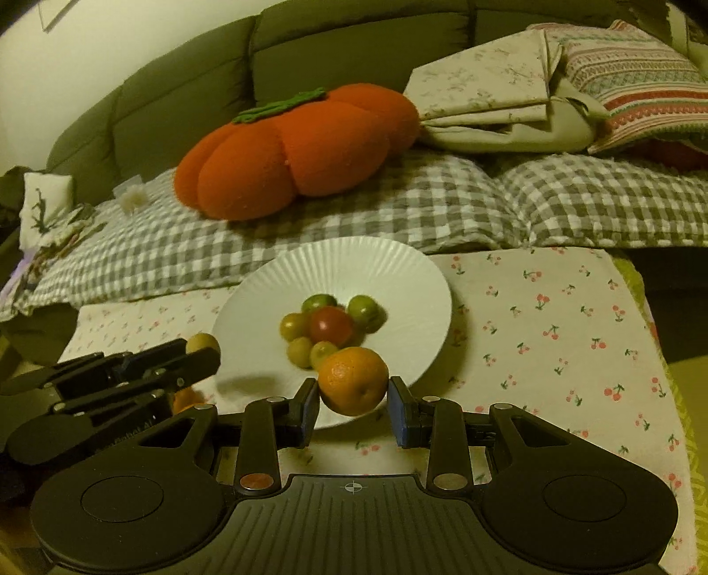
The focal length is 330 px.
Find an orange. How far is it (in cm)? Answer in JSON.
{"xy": [353, 381], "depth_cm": 12.9}
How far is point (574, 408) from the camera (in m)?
0.196
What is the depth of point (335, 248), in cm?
34.6
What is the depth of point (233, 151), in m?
0.340
